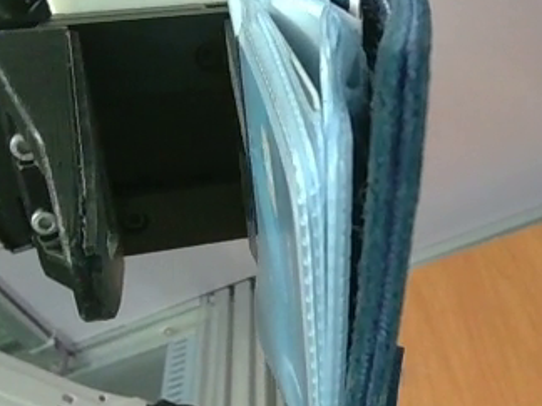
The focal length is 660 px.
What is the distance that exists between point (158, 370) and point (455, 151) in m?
0.431

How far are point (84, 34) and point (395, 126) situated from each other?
12.8cm

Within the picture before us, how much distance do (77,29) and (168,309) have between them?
0.706 meters

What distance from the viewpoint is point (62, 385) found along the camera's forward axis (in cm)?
48.8

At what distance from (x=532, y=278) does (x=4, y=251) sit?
0.593 metres

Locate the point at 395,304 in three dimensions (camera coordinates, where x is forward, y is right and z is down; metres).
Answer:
(0.071, 0.014, 0.011)

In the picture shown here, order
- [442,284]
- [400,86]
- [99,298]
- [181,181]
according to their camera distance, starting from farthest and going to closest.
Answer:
[442,284] > [181,181] > [99,298] > [400,86]

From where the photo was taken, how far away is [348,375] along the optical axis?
0.072 metres

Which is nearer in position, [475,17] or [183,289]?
[475,17]

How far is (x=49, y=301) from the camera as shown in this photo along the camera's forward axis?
84.4 centimetres

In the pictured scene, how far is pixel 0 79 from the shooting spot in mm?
158

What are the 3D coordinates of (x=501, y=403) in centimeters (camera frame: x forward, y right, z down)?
(55.1, 20.2, 17.6)

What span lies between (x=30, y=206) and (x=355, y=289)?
0.128 metres

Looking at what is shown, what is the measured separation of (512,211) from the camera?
0.762 m

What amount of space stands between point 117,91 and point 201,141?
2.6 cm

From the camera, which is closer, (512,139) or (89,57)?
(89,57)

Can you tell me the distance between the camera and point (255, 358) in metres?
0.727

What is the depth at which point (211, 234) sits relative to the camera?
203mm

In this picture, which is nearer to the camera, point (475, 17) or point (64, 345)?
point (475, 17)

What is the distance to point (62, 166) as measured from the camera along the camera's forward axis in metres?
0.138

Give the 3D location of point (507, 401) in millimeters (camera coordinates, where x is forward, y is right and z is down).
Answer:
(549, 207, 174)

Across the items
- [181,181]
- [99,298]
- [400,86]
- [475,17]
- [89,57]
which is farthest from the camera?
[475,17]

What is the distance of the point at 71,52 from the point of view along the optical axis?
0.534 ft
